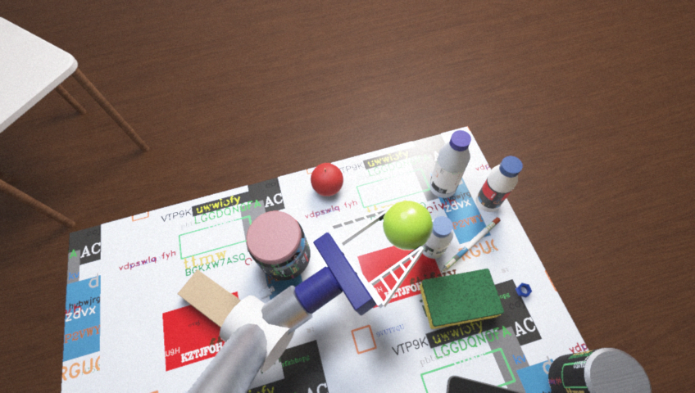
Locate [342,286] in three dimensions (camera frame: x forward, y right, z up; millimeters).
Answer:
(489, -6, -116)

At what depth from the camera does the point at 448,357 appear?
0.567m

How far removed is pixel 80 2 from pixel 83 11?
0.080 meters

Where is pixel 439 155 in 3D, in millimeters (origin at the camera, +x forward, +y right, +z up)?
(604, 146, 65)

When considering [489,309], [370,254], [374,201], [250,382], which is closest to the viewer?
[250,382]

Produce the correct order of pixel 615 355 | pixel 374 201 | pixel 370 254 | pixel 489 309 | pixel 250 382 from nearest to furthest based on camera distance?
pixel 250 382, pixel 615 355, pixel 489 309, pixel 370 254, pixel 374 201

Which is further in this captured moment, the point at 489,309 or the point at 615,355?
the point at 489,309

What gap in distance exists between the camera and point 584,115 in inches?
59.73

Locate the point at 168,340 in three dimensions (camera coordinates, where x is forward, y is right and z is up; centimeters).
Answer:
(59.4, -27.9, -22.4)

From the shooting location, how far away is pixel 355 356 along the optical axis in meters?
0.573

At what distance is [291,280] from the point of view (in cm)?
62.9

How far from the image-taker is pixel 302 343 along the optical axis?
0.584 m

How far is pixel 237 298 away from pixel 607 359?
0.505 metres

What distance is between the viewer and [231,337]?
45.5cm

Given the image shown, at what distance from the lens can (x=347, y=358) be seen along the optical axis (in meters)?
0.572

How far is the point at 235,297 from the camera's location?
597 millimetres

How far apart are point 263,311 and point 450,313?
0.271 meters

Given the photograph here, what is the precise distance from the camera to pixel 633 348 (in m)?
1.131

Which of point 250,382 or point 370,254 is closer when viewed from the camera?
point 250,382

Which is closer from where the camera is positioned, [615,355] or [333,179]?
[615,355]

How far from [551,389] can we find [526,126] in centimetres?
118.7

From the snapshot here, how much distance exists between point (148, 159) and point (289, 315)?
4.208 ft

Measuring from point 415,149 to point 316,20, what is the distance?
53.47 inches
